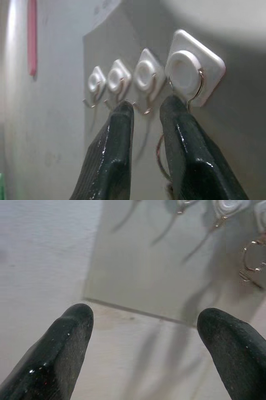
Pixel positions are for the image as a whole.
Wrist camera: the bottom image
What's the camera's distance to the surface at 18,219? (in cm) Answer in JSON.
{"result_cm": 25.5}
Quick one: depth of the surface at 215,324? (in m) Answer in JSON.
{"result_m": 0.086}
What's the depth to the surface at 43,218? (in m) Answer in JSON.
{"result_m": 0.255}
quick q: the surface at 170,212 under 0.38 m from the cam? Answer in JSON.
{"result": true}
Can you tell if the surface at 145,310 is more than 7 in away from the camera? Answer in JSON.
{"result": true}
